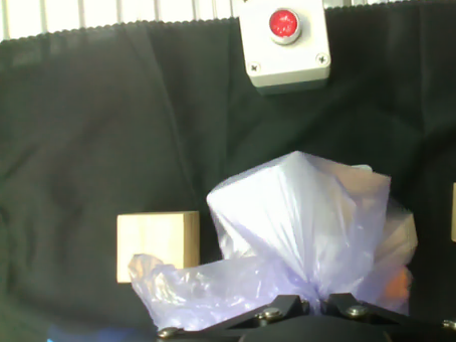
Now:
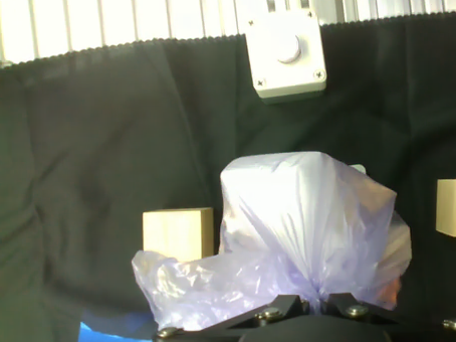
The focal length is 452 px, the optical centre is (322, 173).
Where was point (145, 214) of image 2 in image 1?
[120, 217]
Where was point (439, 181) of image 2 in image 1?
[455, 184]
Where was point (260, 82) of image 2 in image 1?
[254, 67]
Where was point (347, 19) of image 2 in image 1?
[354, 2]
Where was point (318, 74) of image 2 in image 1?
[321, 59]
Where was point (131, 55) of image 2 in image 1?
[111, 39]
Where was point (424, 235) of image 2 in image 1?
[439, 246]
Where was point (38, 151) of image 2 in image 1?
[5, 145]
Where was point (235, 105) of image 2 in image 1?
[227, 96]
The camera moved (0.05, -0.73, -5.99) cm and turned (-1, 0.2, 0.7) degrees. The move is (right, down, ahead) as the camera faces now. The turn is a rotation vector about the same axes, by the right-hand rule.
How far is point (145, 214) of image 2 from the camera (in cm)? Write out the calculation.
Match in image 1: (120, 217)
Lens distortion: small
Without the rotation = (120, 217) rotated by (1, -0.2, -0.7) degrees = (119, 212)
Parallax in x = 119 - 145 = -26 px
Pixels from centre = 119 - 322 = -203 px
Depth = (focal length × move right - pixels from centre × move ahead) / parallax = (452 × 0.05 - (-203) × (-5.99)) / (-26) = (22.6 - 1215.97) / (-26) = -1193.37 / (-26) = 45.9 cm
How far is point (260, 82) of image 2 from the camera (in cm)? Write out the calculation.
Match in image 1: (254, 67)
Lens distortion: small
Without the rotation = (254, 67) rotated by (1, -0.2, -0.7) degrees = (251, 59)
Parallax in y = 59 - 82 = -23 px
Pixels from centre = 59 - 173 = -114 px
Depth = (focal length × move down - pixels from centre × move ahead) / parallax = (452 × (-0.73) - (-114) × (-5.99)) / (-23) = (-329.96 - 682.86) / (-23) = -1012.82 / (-23) = 44.0 cm
